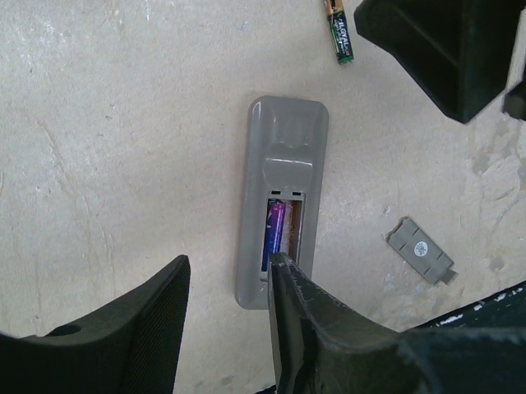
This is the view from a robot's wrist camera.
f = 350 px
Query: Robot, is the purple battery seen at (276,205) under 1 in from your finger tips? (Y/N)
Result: N
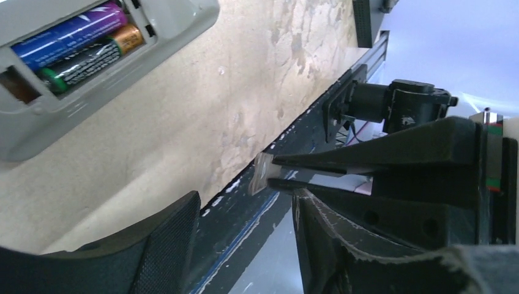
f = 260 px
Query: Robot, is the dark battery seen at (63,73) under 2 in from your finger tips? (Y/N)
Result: N
